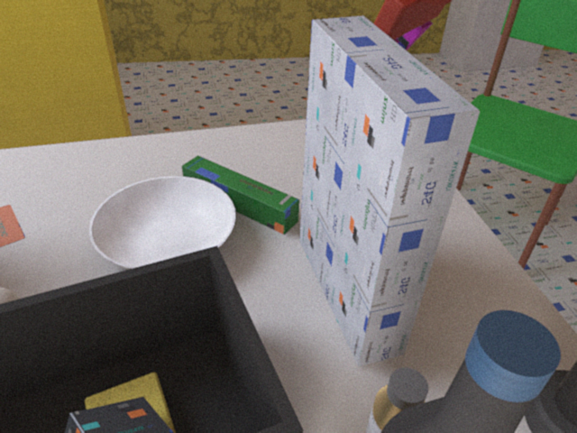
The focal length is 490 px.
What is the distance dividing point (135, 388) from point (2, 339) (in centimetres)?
12.3

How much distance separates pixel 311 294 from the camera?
59.2cm

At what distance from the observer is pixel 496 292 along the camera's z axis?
0.602 metres

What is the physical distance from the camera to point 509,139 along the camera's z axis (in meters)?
1.670

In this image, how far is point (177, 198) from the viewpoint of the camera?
0.699m

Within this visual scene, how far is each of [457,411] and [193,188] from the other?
1.791 feet

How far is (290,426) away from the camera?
34.3 cm

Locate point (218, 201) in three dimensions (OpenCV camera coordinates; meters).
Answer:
(-0.097, -0.021, 0.677)

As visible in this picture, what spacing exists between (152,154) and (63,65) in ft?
2.660

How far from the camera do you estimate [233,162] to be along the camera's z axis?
2.628 ft

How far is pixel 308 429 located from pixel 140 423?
160 mm

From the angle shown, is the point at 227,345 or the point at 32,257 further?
the point at 32,257

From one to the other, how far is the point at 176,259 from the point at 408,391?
237 millimetres

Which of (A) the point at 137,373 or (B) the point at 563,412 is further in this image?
(A) the point at 137,373

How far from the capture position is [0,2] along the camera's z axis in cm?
127.9

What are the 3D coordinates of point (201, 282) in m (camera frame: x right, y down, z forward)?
(-0.086, 0.066, 0.487)

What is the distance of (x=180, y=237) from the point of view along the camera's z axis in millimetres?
656

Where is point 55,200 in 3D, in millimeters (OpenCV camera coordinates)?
(-340, -23, 715)

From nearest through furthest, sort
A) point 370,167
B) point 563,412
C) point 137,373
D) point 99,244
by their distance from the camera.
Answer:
point 370,167 < point 563,412 < point 137,373 < point 99,244

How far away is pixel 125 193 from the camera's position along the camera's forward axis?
26.59 inches

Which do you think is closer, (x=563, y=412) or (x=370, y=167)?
(x=370, y=167)

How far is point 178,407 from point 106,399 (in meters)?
0.069

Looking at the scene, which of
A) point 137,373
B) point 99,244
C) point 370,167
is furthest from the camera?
point 99,244
